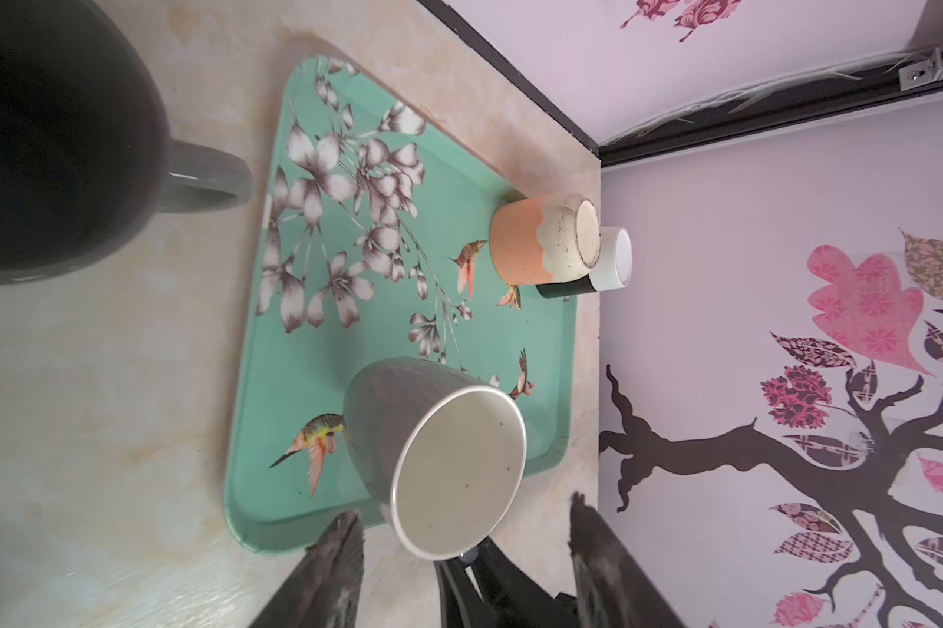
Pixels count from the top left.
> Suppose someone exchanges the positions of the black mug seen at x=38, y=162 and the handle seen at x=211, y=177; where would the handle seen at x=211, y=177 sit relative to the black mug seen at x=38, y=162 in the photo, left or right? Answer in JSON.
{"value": "left"}
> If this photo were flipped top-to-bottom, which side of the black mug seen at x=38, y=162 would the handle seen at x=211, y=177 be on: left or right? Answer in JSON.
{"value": "right"}
